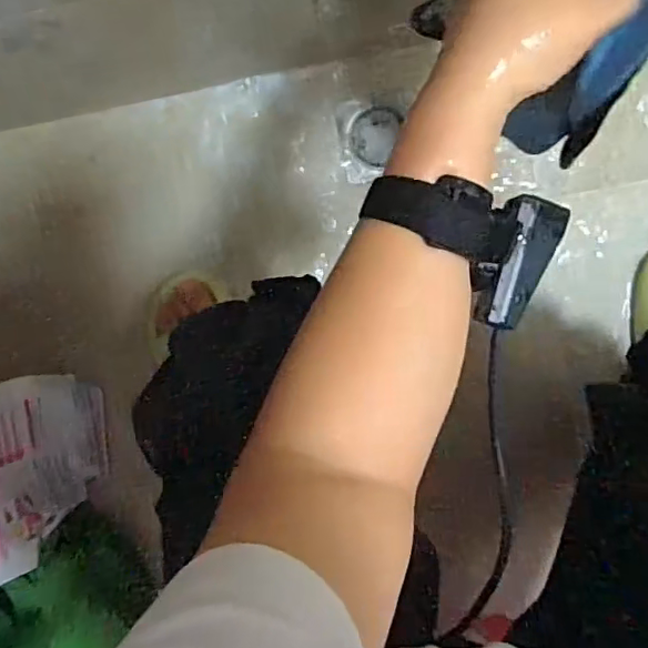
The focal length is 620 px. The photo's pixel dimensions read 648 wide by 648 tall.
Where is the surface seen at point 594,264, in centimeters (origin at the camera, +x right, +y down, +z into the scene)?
(31.7, -7.2, 75.5)

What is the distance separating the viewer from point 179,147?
0.75 metres

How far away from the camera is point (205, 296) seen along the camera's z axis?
2.476 ft

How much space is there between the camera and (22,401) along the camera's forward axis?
0.67 metres

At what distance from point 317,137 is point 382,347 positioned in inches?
19.84

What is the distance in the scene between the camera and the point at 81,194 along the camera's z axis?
0.77 meters

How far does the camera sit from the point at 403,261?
296 millimetres

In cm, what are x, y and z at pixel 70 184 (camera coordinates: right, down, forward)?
(-32.3, -17.8, 76.6)

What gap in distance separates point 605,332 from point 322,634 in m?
0.63

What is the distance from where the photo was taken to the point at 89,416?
75.4 cm

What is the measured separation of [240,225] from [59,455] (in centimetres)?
34.5

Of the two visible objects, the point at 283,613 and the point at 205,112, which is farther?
the point at 205,112

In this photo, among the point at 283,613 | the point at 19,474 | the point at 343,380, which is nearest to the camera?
the point at 283,613

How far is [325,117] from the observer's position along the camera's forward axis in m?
0.73

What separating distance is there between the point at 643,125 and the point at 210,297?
55.2cm

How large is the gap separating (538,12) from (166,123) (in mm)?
533

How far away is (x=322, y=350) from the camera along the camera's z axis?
11.94 inches

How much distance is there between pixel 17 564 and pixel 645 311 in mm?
745

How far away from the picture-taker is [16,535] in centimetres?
64.0

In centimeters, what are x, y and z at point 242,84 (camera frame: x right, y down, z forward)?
(-9.7, -28.3, 71.6)

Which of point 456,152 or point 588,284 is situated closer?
point 456,152

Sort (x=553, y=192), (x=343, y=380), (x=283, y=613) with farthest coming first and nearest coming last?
1. (x=553, y=192)
2. (x=343, y=380)
3. (x=283, y=613)

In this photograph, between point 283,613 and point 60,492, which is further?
point 60,492
